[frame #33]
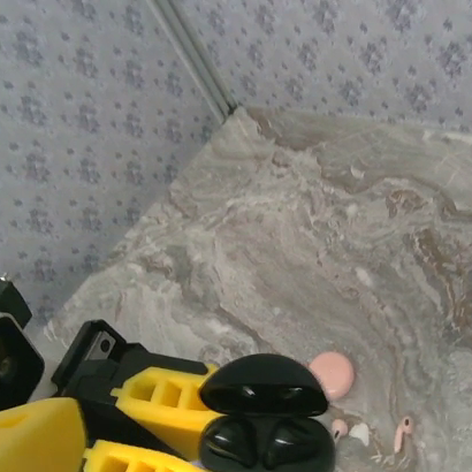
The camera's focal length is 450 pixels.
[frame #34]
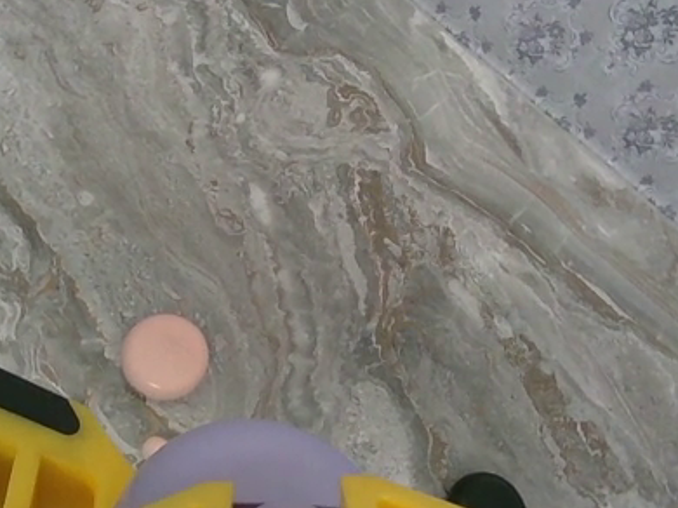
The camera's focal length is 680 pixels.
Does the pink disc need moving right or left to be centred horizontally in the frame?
Right

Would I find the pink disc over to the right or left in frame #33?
Right

